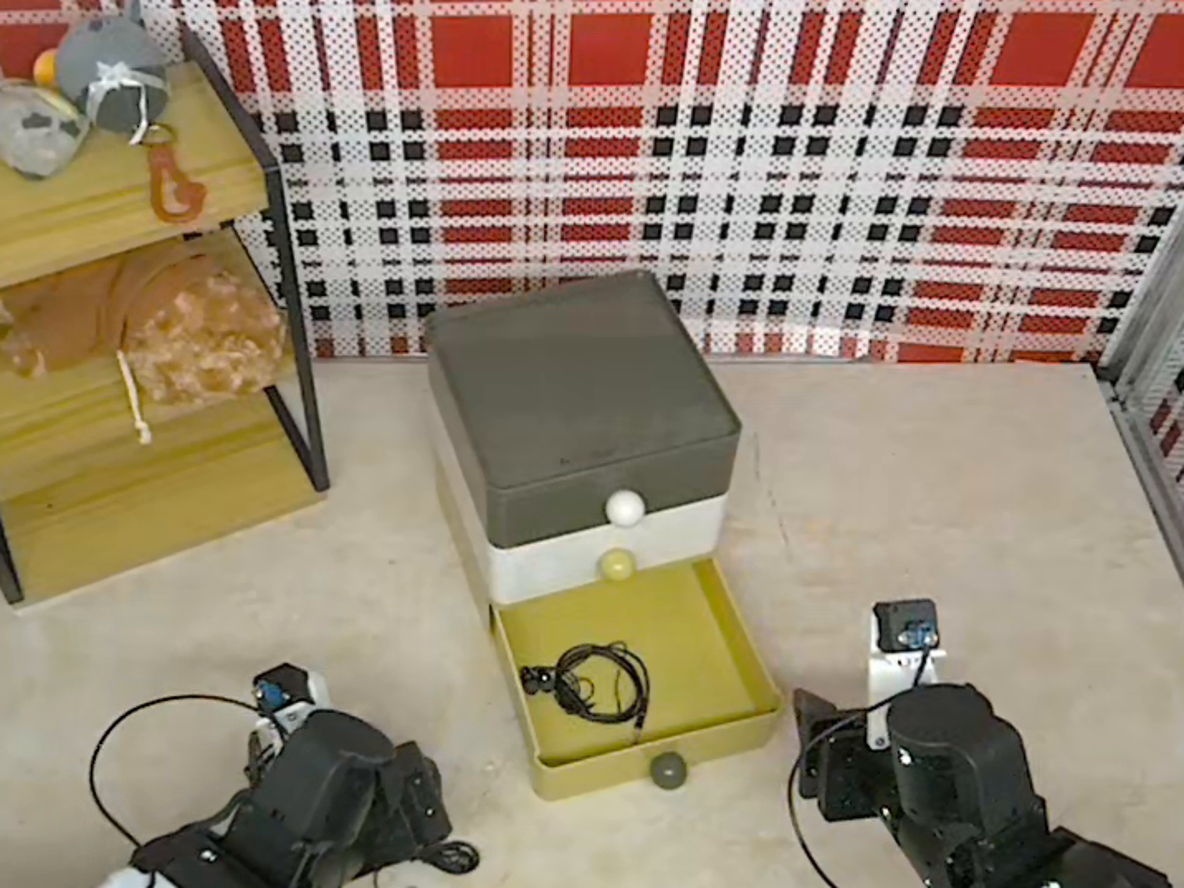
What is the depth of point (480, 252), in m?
1.198
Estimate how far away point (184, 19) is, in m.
0.984
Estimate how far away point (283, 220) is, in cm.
89.3
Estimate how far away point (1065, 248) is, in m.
1.173
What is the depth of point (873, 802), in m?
0.751
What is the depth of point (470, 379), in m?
0.934
